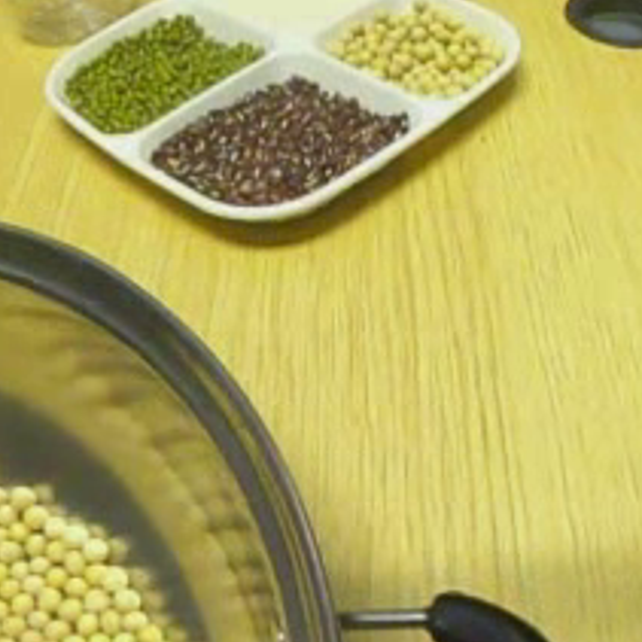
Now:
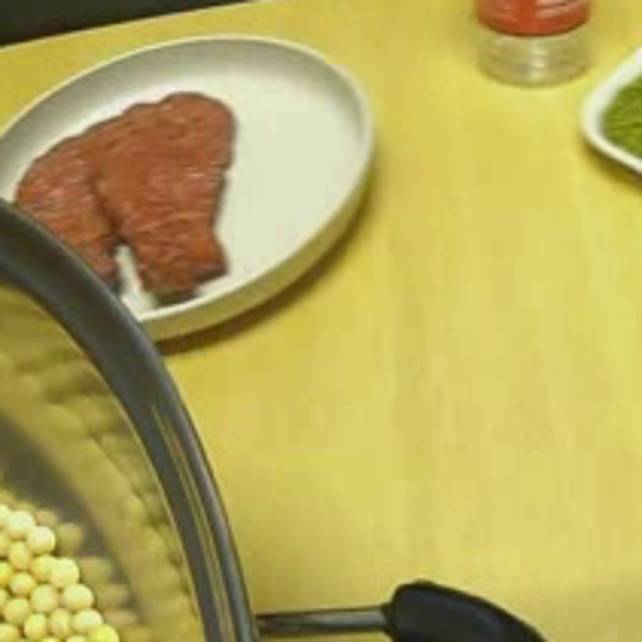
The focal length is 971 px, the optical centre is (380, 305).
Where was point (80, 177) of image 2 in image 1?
out of view
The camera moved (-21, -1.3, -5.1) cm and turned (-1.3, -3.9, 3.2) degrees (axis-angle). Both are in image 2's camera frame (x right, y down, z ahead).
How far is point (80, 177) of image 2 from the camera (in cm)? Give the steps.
Match in image 1: out of view, so can't triangulate
Estimated depth ≈ 45.0 cm
